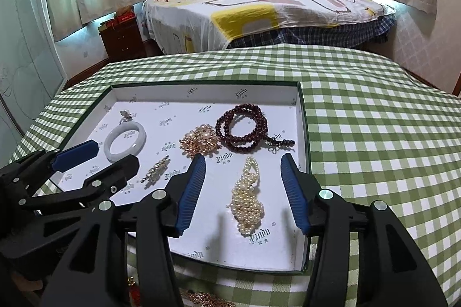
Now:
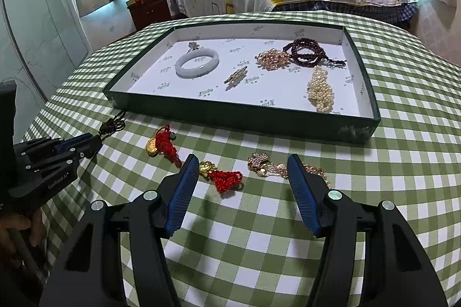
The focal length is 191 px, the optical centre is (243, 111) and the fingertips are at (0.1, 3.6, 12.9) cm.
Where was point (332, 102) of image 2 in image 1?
[257, 222]
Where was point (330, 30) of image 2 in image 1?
[280, 88]
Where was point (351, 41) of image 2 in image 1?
[305, 105]
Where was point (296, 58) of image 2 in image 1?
[227, 141]
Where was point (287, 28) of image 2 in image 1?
[225, 89]
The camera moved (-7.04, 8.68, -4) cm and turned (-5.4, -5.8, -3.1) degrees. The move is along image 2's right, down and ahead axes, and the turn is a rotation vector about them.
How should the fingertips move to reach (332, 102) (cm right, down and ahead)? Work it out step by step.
Same point in image 1: (257, 222)
Lens distortion: too large to triangulate
Depth by eye ≈ 18.4 cm
Right of the camera ≈ 9.3 cm
Down from the camera ≈ -0.9 cm
From the fingertips = (right, down, depth) - fingertips = (9.3, -0.9, 18.4) - (0.1, 3.6, 12.9) = (9.2, -4.5, 5.5) cm
Between the fingers? no
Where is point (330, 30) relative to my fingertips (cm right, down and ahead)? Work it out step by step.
Same point in image 1: (280, 88)
Lens distortion: too large to triangulate
Depth by eye ≈ 27.5 cm
Right of the camera ≈ 14.5 cm
Down from the camera ≈ -13.5 cm
From the fingertips = (right, down, depth) - fingertips = (14.5, -13.5, 27.5) - (0.1, 3.6, 12.9) = (14.4, -17.1, 14.6) cm
Between the fingers? no
